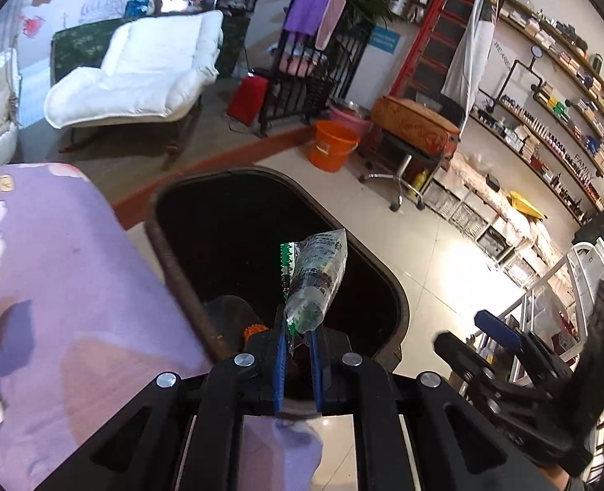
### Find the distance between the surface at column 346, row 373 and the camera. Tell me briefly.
0.07m from the camera.

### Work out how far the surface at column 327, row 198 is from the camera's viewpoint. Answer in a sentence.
I'd estimate 1.40m.

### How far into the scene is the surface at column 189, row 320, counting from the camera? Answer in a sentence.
The surface at column 189, row 320 sits about 0.17m away.

